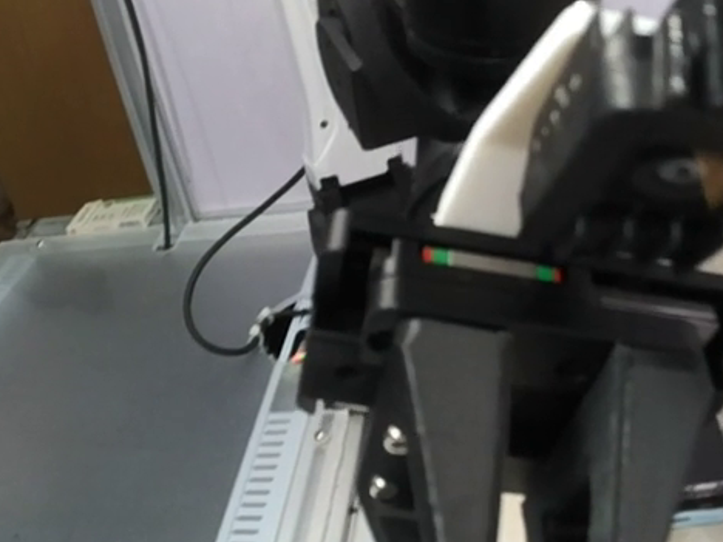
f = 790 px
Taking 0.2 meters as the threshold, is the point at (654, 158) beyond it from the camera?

No

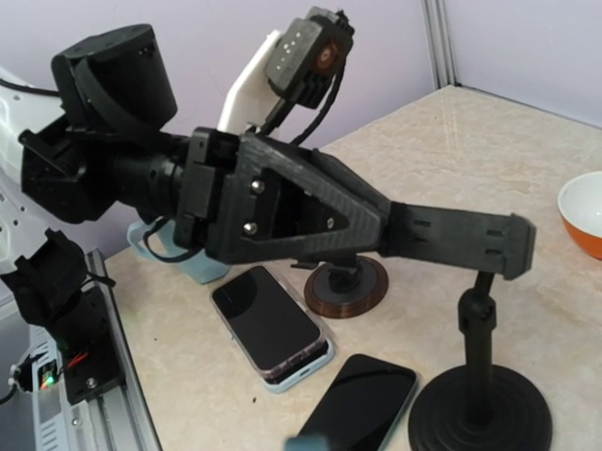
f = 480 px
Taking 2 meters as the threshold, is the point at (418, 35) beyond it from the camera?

No

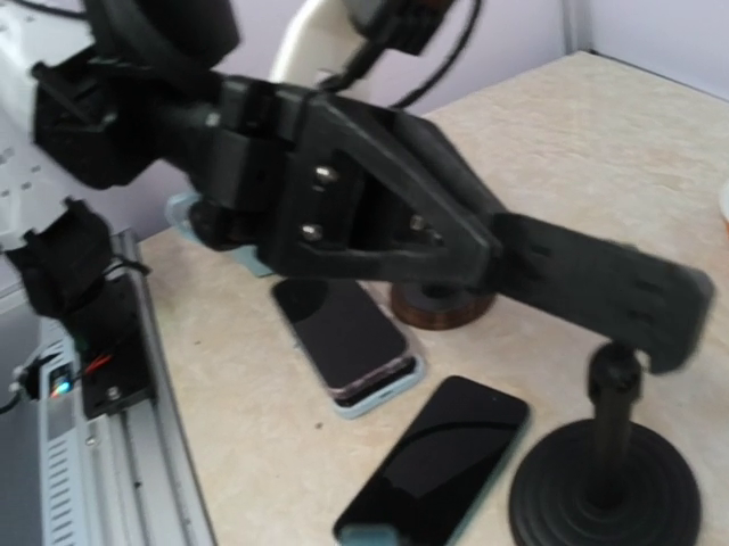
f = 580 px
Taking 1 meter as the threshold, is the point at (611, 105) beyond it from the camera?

No

